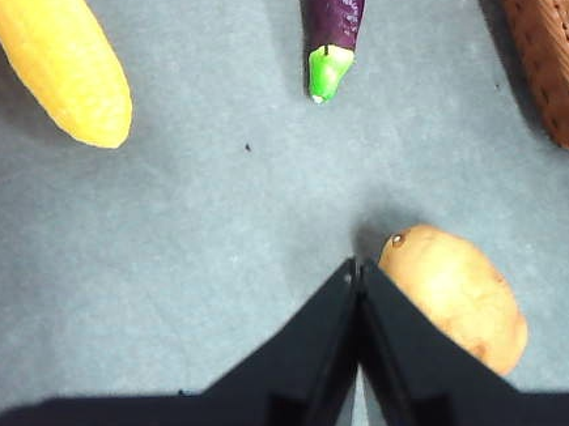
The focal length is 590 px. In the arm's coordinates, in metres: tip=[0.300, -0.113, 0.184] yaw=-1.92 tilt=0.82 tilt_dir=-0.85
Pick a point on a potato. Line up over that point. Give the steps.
Potato: pixel (458, 295)
Going straight down, the gripper lands at: (189, 325)
Error right in the image ≈ 0.115 m
Error up in the image ≈ 0.013 m
Image right, in the arm's axes = (cos(yaw), sin(yaw)) = (cos(-1.92), sin(-1.92)) = (-0.342, -0.940)
Image up, in the arm's axes = (-sin(yaw), cos(yaw)) = (0.940, -0.342)
Move = error right · image right + error up · image up = 0.115 · (-0.342, -0.940) + 0.013 · (0.940, -0.342) = (-0.027, -0.113) m
Goal = tip + move = (0.300, -0.113) + (-0.027, -0.113) = (0.273, -0.226) m
Length of the move = √((-0.027)² + (-0.113)²) = 0.116 m
Lined up to begin with (within 0.02 m)? 0.116 ≥ 0.02, so no
